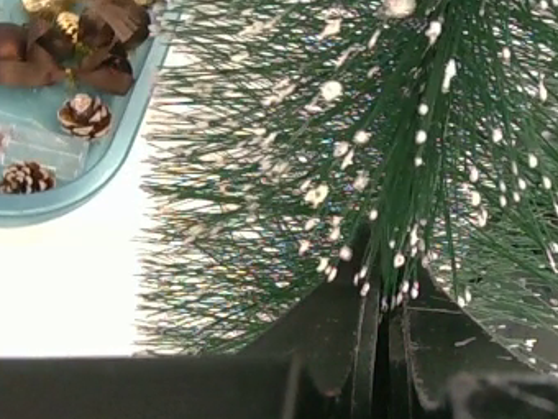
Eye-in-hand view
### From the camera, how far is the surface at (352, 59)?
about 124 mm

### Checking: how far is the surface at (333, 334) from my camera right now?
about 87 mm

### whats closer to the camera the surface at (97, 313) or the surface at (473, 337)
the surface at (473, 337)

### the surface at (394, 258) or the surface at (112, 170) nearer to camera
the surface at (394, 258)

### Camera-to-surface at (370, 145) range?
about 127 mm

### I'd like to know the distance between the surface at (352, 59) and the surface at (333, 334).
about 60 mm

